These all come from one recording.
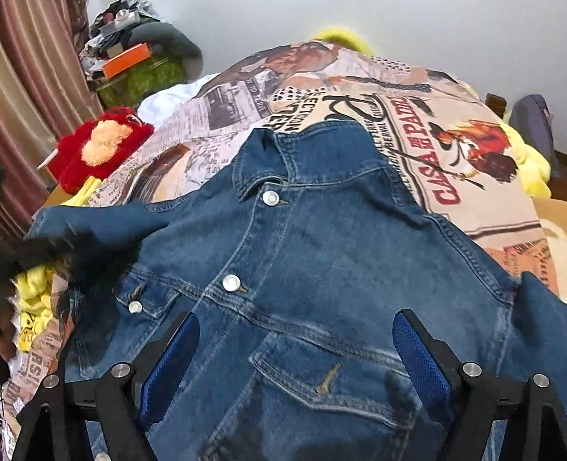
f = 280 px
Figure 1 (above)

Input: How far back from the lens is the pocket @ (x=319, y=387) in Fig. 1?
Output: Roughly 16.9cm.
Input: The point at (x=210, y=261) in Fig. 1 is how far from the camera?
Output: Roughly 28.4cm.
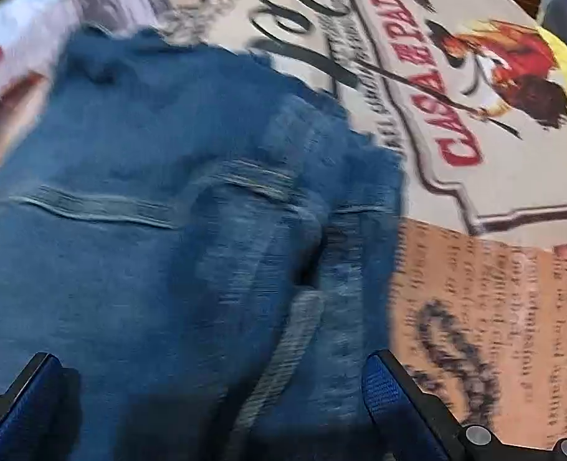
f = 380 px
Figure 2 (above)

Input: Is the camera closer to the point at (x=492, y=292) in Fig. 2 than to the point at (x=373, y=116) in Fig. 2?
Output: Yes.
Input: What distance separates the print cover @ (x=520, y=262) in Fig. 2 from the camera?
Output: Roughly 20.7cm.
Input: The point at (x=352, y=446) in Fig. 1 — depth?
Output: Roughly 13.2cm.
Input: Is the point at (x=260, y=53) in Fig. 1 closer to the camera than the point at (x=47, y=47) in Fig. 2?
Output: No.
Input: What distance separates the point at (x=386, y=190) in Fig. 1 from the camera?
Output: Roughly 26.2cm.
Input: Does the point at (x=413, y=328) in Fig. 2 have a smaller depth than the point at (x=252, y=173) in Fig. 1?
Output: Yes.
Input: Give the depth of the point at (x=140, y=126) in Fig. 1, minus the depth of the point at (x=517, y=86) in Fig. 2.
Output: 35.7cm.
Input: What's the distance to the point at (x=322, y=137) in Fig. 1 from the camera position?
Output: Roughly 30.2cm.
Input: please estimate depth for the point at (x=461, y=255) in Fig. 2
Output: Roughly 21.3cm.
